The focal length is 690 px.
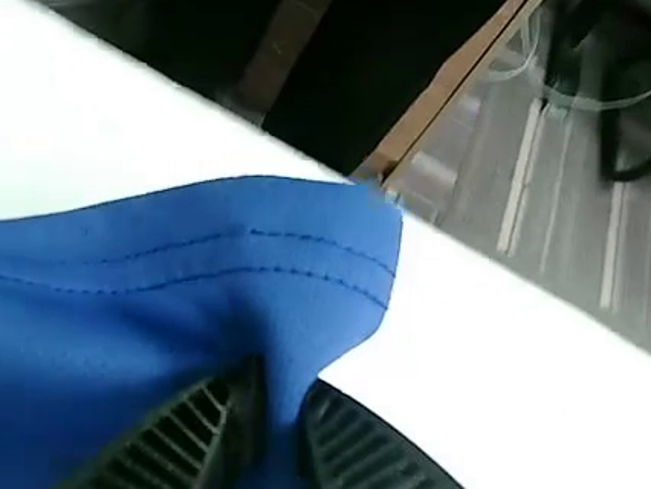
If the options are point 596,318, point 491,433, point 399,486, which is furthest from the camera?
point 596,318

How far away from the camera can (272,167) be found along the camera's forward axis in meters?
0.27

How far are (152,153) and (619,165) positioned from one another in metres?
1.46

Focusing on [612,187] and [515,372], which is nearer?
[515,372]

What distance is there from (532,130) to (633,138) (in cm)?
28.1

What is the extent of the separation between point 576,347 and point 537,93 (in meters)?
1.40

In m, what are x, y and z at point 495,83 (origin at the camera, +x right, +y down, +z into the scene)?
(0.370, -0.349, 1.533)

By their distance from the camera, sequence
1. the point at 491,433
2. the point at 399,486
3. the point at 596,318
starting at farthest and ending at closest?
the point at 596,318 → the point at 491,433 → the point at 399,486

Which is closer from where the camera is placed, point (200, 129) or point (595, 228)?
point (200, 129)

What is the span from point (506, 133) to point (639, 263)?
36.8 centimetres

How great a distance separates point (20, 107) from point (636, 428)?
0.831 ft

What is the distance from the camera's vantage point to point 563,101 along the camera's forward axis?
156.8cm

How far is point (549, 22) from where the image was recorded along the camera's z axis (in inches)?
68.03

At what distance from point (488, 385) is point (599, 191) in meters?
1.32

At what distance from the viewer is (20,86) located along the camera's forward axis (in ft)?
0.81

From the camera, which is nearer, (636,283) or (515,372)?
(515,372)

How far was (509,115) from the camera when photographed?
1486mm

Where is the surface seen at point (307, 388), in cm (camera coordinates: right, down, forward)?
(-0.3, 2.8, 13.3)

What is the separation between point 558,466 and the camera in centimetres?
24.0

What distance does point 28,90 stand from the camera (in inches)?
9.66

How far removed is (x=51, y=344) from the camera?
0.461 feet

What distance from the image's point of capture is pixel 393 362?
0.780 ft

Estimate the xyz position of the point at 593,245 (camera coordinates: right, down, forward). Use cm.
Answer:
(52.1, 0.2, 136.0)
